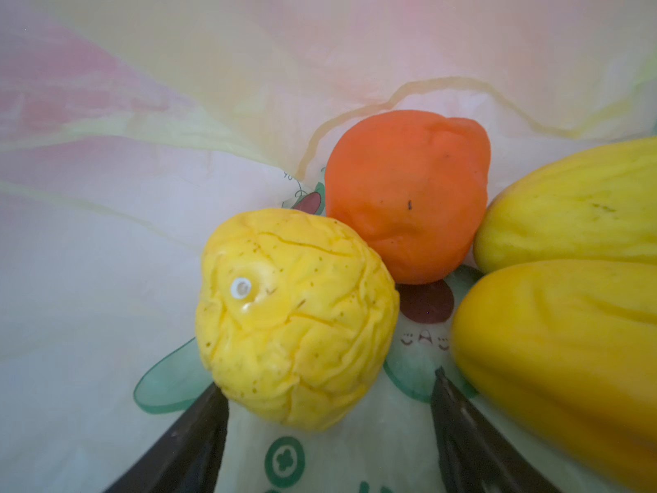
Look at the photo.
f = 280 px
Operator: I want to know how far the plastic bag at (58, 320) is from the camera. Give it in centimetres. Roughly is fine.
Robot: 19
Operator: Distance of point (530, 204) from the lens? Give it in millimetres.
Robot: 98
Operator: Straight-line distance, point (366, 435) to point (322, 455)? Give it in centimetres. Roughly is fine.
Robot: 2
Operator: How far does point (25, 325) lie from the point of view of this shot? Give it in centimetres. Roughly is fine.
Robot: 19
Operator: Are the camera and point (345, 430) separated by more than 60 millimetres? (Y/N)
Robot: Y
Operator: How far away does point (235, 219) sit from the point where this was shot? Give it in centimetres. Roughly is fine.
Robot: 9
